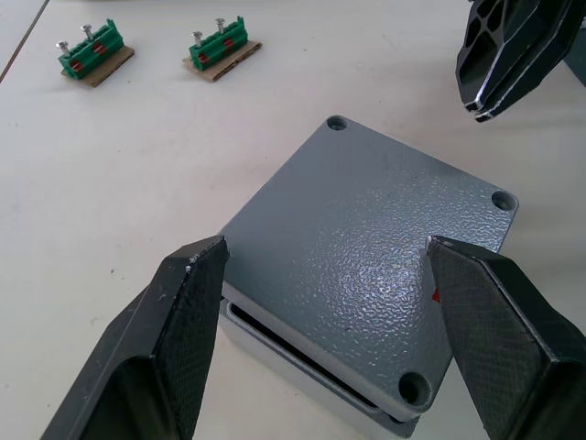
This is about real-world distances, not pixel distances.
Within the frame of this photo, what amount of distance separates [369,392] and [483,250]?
0.044 m

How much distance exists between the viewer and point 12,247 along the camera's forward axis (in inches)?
6.66

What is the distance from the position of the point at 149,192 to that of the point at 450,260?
0.501 ft

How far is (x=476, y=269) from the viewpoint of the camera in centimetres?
7.6

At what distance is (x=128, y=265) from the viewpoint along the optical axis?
164 mm

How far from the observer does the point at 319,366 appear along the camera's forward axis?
0.343 ft

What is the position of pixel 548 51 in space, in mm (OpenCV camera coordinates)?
(80, -52, 111)

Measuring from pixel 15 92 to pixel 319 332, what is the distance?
0.257 metres

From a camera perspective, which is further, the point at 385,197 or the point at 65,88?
the point at 65,88

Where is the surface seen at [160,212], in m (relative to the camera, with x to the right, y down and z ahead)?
(-0.067, -0.003, 0.180)

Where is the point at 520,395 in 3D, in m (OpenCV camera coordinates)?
(0.040, 0.031, 0.062)

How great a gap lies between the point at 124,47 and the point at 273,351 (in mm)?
238

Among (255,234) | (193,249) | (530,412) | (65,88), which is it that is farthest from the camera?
(65,88)

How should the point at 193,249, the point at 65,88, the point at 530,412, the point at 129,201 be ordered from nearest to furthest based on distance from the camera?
the point at 530,412 < the point at 193,249 < the point at 129,201 < the point at 65,88

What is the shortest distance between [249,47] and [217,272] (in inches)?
8.30

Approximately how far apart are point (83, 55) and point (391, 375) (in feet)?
0.834

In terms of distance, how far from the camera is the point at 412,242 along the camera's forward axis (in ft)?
0.356

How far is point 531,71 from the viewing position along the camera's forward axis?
112 mm

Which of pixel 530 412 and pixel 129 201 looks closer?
pixel 530 412

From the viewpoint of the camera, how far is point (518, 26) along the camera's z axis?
0.112 meters

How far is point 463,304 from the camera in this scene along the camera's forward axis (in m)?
0.081

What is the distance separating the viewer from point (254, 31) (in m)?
0.269
